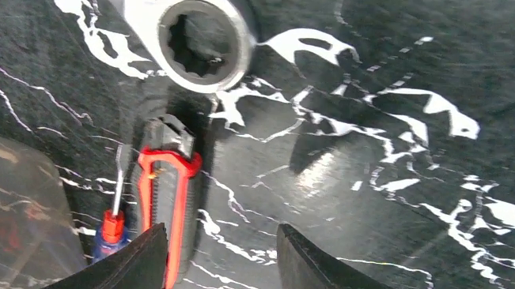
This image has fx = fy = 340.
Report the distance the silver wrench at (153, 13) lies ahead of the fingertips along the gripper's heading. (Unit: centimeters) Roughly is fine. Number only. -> 3
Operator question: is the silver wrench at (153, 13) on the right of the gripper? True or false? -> false
